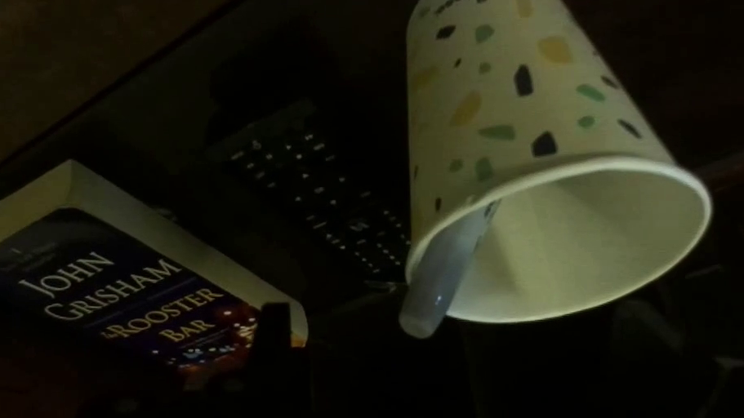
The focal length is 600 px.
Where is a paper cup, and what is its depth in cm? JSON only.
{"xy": [510, 91], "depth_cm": 17.2}
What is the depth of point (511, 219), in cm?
22.4
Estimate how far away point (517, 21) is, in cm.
19.0
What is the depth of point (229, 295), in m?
0.35
